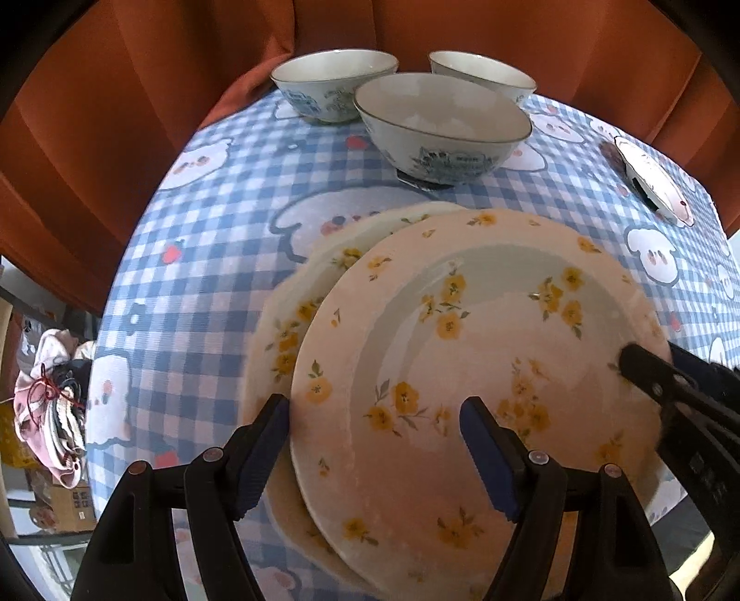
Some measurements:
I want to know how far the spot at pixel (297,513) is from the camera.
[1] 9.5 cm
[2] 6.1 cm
1
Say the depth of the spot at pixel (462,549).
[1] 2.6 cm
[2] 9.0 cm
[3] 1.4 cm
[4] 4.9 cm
2
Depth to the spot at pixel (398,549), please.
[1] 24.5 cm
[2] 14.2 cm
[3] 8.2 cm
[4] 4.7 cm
3
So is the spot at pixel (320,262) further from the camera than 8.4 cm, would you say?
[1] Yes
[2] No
1
